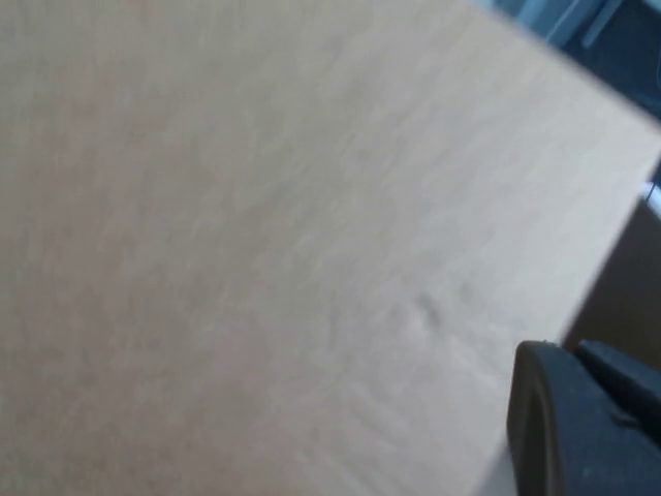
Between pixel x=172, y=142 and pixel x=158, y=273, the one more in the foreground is pixel x=158, y=273.
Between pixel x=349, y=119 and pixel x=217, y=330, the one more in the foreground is pixel x=217, y=330.
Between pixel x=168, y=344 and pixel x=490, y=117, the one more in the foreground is pixel x=168, y=344.
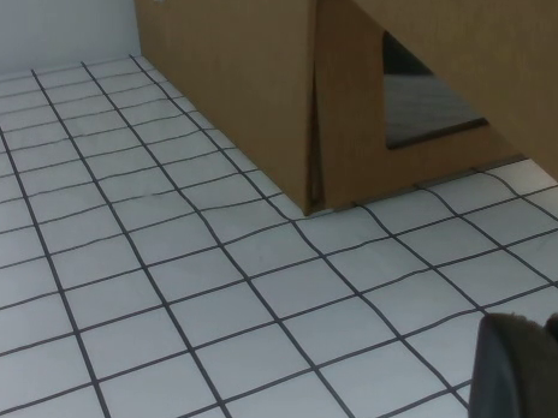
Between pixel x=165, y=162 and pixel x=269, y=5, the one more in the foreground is pixel x=269, y=5.
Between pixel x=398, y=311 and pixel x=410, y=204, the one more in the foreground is pixel x=398, y=311.
